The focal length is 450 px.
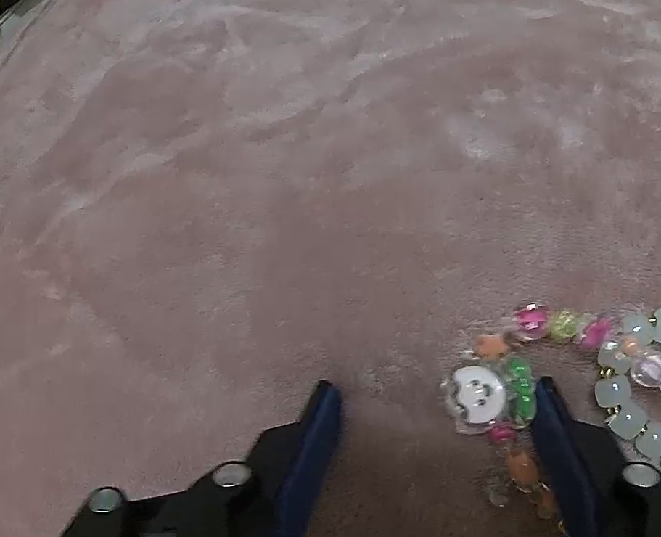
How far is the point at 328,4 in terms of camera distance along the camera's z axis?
212mm

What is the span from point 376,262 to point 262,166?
0.200 feet

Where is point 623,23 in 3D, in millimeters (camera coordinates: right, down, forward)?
(131, -121, 155)

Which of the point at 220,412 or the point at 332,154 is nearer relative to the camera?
the point at 220,412

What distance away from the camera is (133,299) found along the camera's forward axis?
0.478 feet

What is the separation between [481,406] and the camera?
0.10 m

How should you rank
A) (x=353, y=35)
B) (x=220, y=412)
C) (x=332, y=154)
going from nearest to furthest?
(x=220, y=412)
(x=332, y=154)
(x=353, y=35)

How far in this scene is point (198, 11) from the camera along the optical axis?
0.24 meters

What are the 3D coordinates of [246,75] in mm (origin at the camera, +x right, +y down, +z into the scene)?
(-42, -88, 191)

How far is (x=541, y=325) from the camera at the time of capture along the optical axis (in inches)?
4.23

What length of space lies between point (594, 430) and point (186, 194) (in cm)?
15.2

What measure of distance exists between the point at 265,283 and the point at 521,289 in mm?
76

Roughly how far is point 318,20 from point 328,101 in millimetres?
70

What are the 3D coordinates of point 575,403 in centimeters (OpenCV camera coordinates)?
(6.1, 3.5, 9.7)

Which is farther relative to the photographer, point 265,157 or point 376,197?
point 265,157

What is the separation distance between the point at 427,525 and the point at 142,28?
0.33 meters

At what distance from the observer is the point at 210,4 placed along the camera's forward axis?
0.24 m

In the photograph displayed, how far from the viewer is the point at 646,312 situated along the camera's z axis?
3.91 inches

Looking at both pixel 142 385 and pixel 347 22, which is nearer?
pixel 142 385

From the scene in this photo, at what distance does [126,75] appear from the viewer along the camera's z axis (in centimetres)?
22.5

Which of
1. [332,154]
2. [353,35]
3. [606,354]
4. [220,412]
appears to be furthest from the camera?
[353,35]

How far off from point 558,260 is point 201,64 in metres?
0.19

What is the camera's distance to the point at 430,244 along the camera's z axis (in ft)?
0.42
